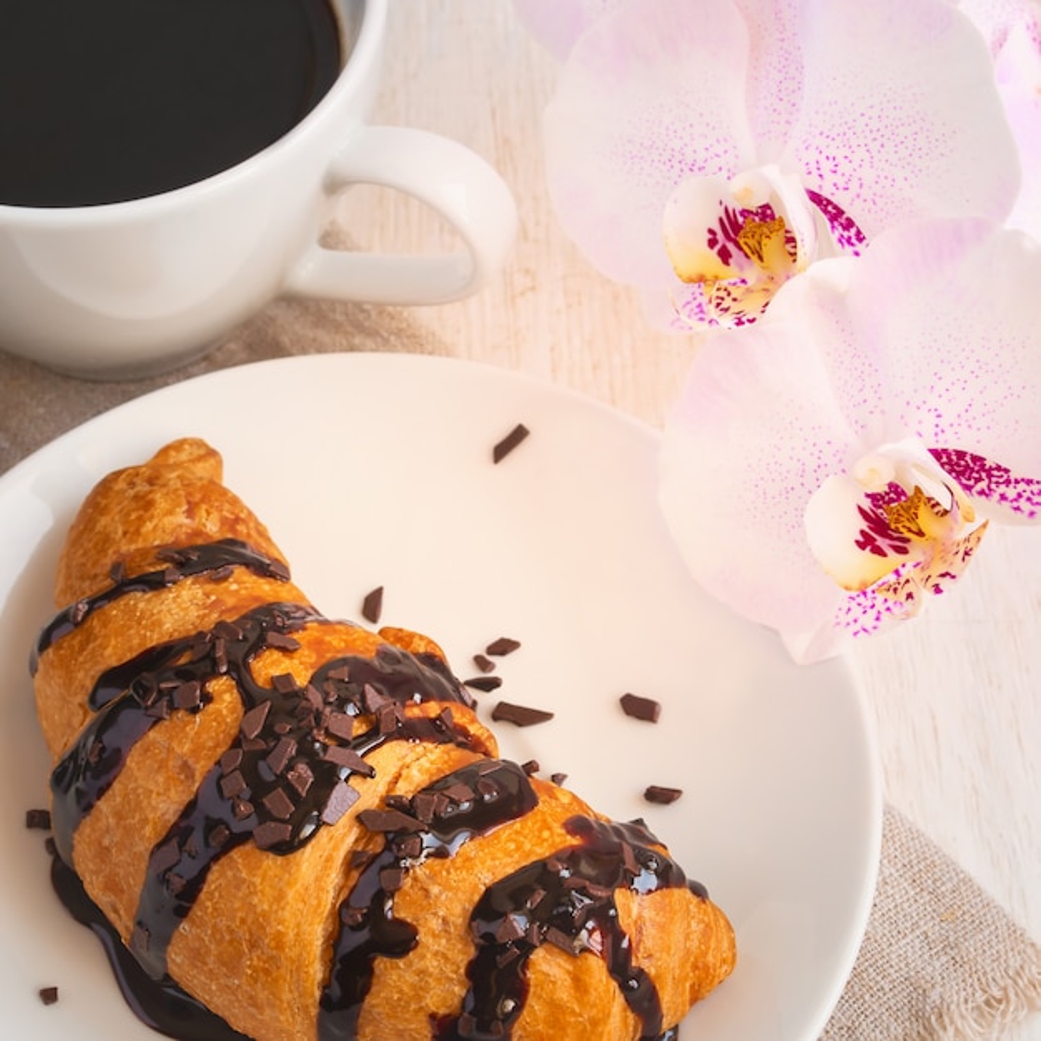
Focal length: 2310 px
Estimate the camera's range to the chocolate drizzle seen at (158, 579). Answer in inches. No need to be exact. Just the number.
15
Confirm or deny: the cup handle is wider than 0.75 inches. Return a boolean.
true
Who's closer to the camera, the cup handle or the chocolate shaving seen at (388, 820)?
chocolate shaving
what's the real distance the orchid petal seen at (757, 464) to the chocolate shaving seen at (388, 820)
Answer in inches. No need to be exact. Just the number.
4
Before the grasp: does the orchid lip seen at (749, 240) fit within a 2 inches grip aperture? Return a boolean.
true
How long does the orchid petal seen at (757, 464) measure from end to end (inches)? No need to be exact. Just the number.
2
